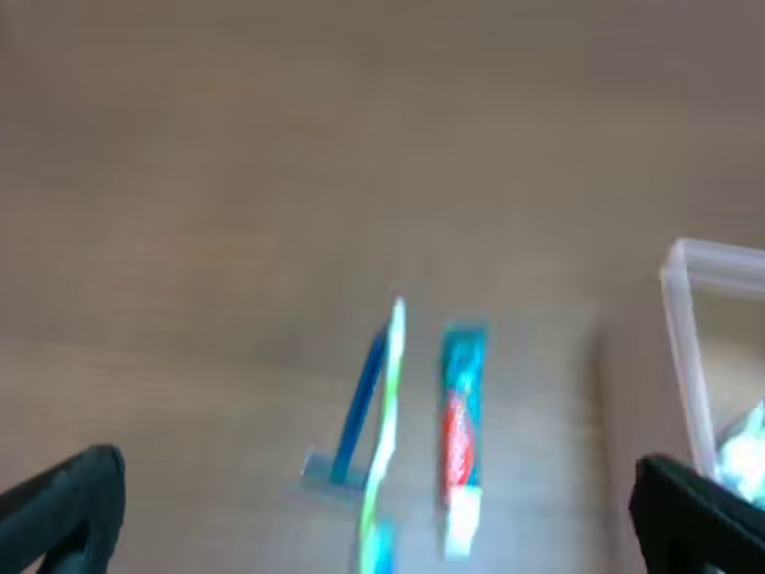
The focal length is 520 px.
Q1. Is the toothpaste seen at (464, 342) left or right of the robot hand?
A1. right

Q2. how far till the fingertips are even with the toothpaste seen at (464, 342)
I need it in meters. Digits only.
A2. 0.270

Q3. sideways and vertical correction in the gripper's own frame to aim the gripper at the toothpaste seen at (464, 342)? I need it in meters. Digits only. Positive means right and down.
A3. 0.063, 0.140

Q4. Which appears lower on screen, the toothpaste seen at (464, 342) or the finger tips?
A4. the finger tips

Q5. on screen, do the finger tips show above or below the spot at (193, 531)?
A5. above

